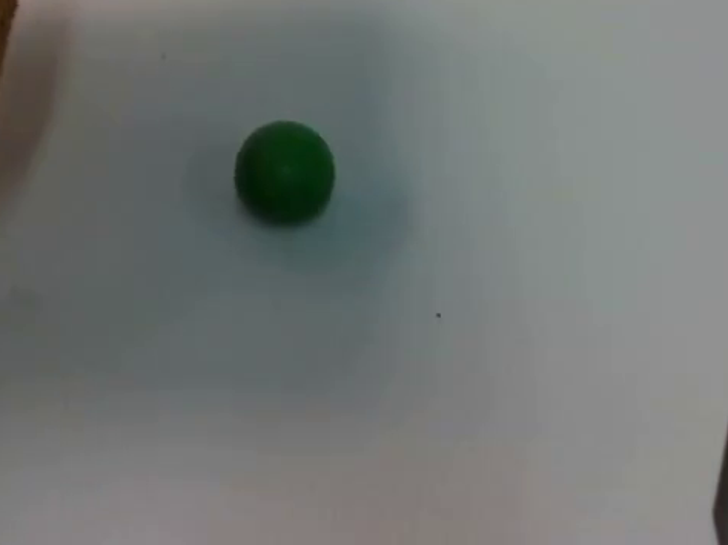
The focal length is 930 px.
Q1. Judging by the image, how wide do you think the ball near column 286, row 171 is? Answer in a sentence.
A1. To grasp the ball near column 286, row 171, the gripper must open about 4.3 cm.

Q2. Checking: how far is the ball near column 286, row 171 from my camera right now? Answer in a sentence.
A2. From the lens, the ball near column 286, row 171 is about 39.5 cm away.

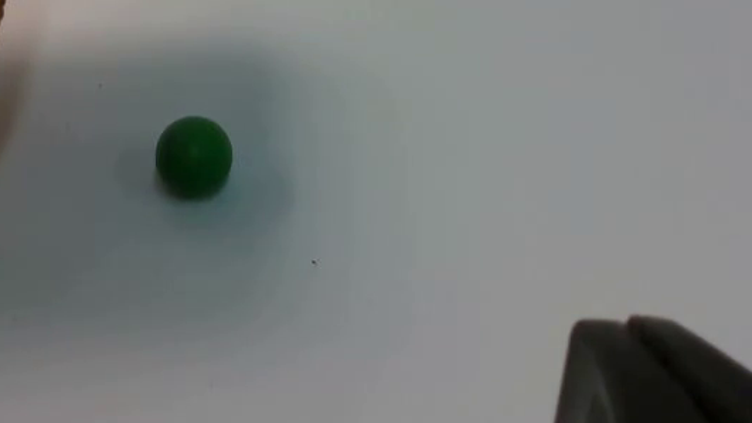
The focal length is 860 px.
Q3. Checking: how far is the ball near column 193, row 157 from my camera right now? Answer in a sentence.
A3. From the lens, the ball near column 193, row 157 is about 47.1 cm away.

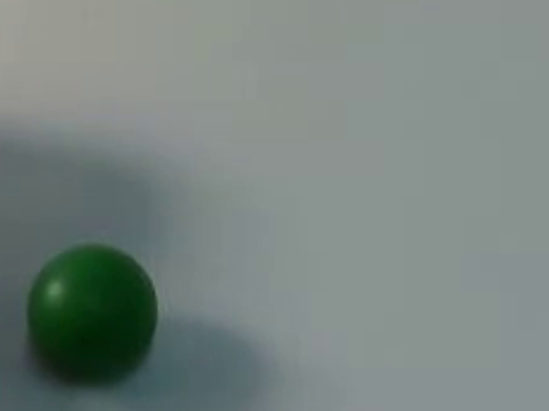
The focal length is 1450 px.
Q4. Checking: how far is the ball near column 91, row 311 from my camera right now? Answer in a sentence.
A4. From the lens, the ball near column 91, row 311 is about 47.1 cm away.

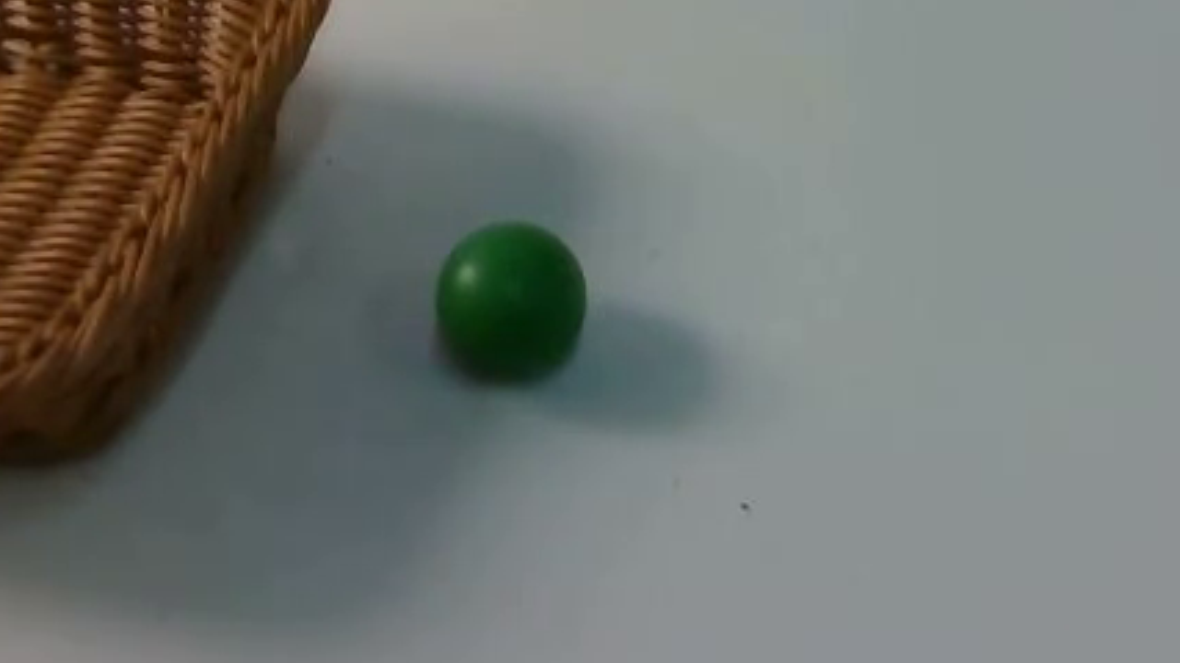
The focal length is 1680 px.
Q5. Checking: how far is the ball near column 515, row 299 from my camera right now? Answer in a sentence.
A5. From the lens, the ball near column 515, row 299 is about 47.1 cm away.

